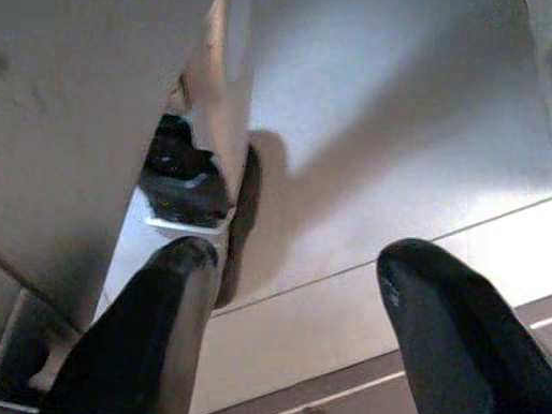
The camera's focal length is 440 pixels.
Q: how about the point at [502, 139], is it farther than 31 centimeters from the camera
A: yes
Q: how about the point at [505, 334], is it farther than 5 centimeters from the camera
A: yes
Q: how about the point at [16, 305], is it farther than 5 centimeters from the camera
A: yes
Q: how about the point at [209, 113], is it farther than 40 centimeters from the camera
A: no
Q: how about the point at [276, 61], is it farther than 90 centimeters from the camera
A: no
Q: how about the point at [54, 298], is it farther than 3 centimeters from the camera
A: yes
